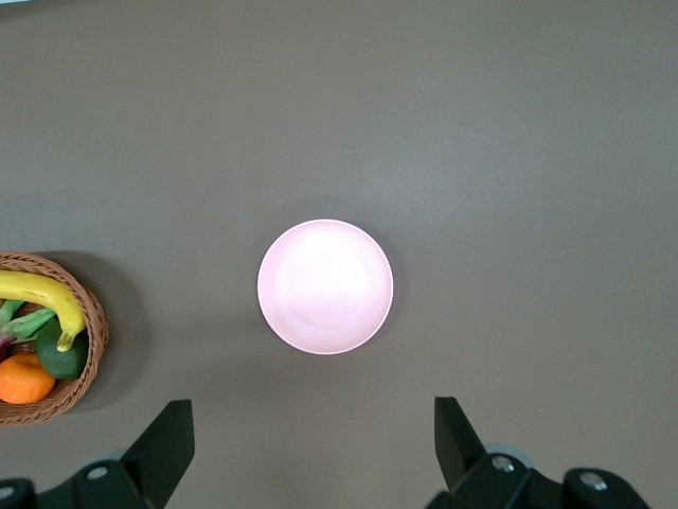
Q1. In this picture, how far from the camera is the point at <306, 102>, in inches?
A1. About 23.8 inches

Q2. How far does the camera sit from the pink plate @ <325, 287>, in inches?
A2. About 24.1 inches

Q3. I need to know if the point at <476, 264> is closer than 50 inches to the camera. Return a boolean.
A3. True

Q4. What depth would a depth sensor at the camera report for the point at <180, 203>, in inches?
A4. About 24.3 inches

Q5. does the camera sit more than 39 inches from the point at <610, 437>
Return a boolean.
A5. False

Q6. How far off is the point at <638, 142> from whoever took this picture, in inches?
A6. About 23.4 inches

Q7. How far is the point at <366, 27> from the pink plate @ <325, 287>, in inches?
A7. About 15.3 inches

